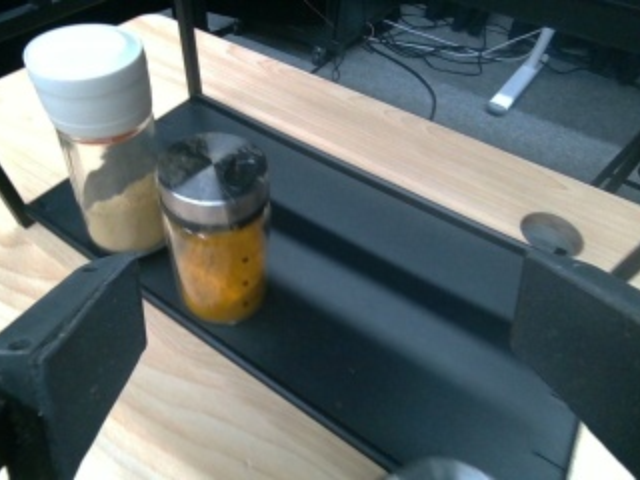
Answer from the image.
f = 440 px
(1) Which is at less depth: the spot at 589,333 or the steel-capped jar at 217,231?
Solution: the spot at 589,333
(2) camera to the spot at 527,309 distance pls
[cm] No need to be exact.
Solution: approx. 10 centimeters
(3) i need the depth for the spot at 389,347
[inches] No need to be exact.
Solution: approx. 11 inches
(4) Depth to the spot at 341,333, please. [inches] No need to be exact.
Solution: approx. 11 inches
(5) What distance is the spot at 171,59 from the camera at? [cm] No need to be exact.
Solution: approx. 48 centimeters
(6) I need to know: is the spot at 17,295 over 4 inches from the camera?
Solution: yep
